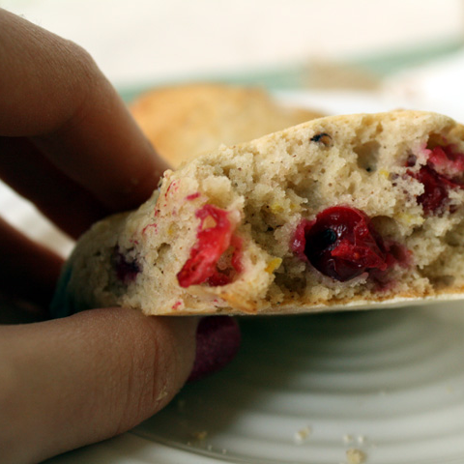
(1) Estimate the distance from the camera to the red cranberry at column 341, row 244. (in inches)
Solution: 5.0
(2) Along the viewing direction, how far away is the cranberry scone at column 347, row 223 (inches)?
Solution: 5.0
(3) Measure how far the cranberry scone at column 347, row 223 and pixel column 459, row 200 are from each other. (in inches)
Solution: 0.7
